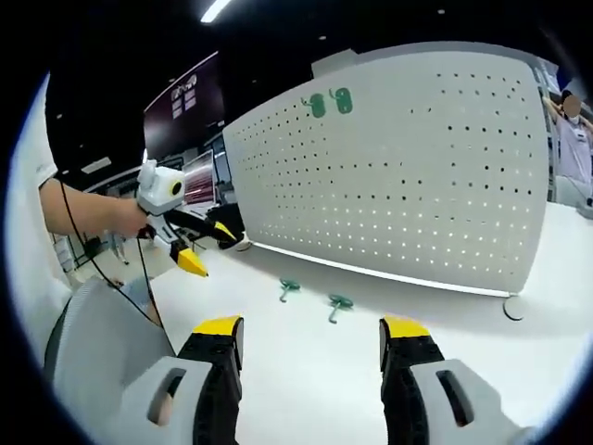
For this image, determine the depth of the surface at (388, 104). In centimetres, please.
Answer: 22.2 cm
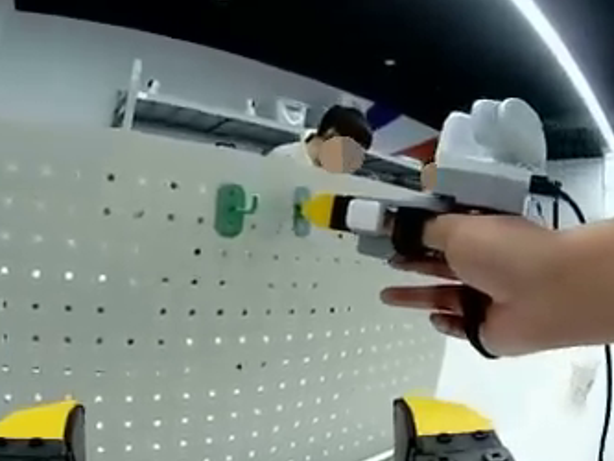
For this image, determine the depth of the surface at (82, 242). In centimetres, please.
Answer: 25.4 cm
